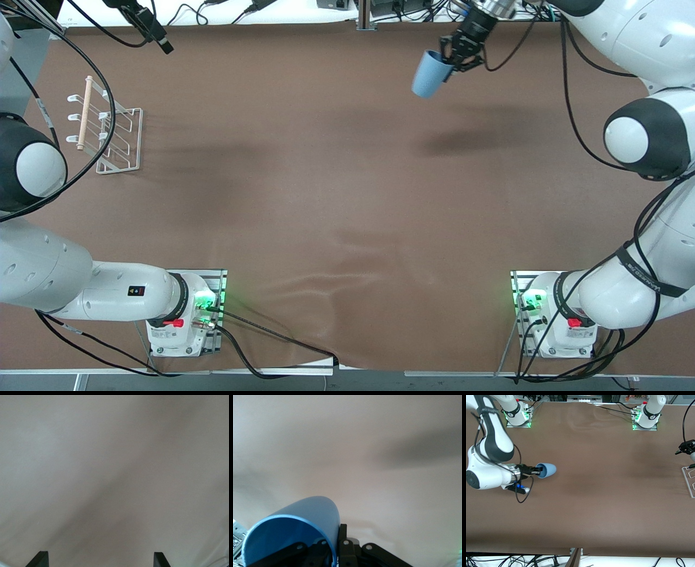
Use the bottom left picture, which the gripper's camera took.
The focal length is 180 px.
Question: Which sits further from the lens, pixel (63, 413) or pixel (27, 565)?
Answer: pixel (63, 413)

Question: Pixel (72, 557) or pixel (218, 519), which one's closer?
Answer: pixel (72, 557)

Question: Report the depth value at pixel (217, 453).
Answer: about 637 mm

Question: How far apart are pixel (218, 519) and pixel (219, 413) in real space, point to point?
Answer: about 382 mm

